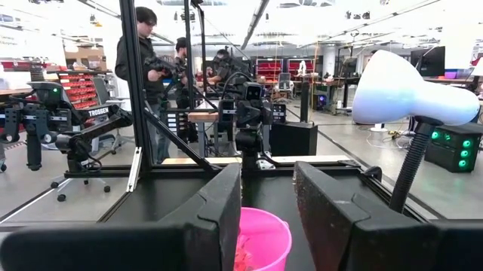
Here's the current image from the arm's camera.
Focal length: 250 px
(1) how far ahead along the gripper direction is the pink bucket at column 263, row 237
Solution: Approximately 21.0 cm.
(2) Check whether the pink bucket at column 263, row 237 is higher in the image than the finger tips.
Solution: No.
